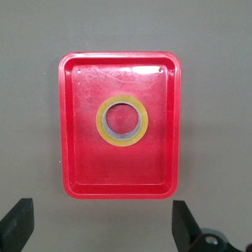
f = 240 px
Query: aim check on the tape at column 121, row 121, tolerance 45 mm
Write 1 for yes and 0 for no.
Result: 1
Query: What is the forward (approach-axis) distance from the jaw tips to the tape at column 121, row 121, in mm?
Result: approximately 392 mm
